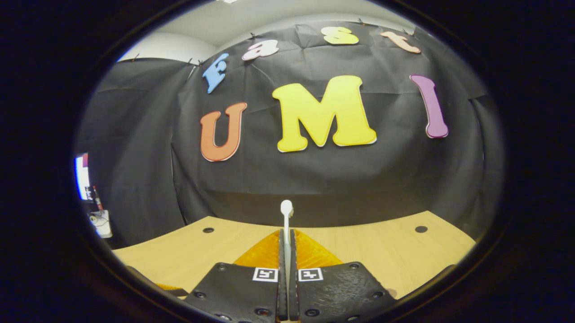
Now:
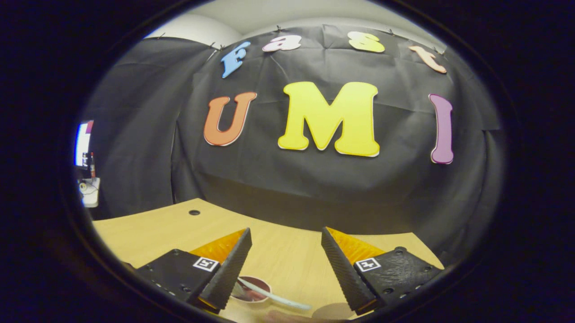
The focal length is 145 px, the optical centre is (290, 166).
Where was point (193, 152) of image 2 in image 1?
[194, 171]
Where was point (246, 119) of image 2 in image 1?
[241, 129]
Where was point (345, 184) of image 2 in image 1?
[351, 175]
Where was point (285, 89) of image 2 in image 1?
[273, 95]
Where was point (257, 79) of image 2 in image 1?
[244, 89]
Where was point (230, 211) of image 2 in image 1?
[244, 222]
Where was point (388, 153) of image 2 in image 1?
[385, 137]
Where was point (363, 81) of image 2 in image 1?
[346, 74]
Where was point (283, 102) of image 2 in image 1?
[274, 107]
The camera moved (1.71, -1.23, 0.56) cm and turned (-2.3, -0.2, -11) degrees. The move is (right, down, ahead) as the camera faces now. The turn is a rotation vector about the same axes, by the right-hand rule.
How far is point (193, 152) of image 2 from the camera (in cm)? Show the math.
In image 1: (194, 171)
Lens distortion: too large to triangulate
Estimated depth ~ 69.5 cm
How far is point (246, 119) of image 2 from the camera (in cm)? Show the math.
In image 1: (241, 129)
Lens distortion: too large to triangulate
Estimated depth ~ 57.8 cm
